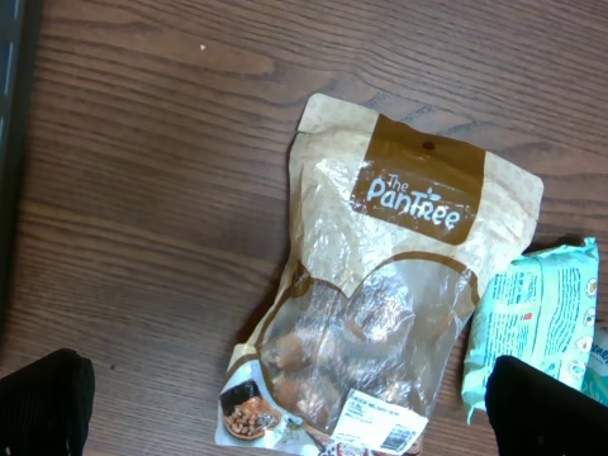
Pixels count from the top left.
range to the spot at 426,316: 0.242 m
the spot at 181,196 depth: 0.256 m
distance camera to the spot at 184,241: 0.260 m
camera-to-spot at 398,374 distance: 0.248 m
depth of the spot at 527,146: 0.272 m
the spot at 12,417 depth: 0.069 m
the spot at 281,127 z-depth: 0.255 m
